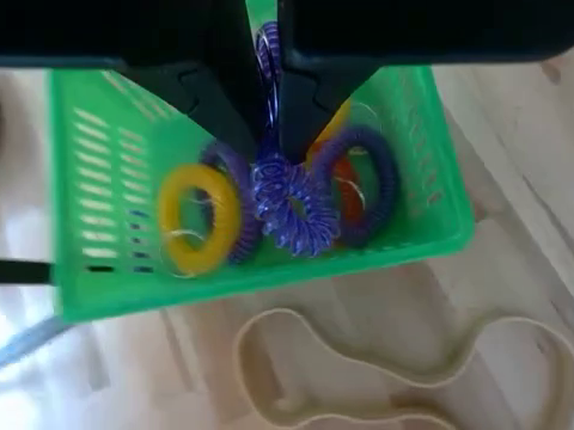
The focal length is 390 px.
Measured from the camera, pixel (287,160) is 4 inches away.
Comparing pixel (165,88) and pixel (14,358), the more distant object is pixel (14,358).
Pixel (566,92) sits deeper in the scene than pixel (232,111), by 4 inches.
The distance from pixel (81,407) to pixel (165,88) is 9 inches.
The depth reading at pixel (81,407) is 9 inches.
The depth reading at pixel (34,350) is 9 inches.
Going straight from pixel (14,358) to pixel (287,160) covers 9 inches.
